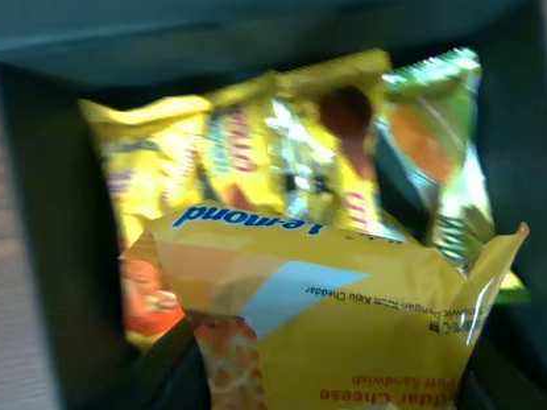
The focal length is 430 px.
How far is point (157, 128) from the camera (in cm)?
18.6
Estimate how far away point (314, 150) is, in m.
0.202
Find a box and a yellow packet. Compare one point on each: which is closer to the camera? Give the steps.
Box: at (125, 20), depth ≈ 14.2 cm
Yellow packet: at (243, 172), depth ≈ 19.1 cm
Comparison: 14.2 < 19.1
Closer: box
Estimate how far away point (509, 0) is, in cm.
16.5
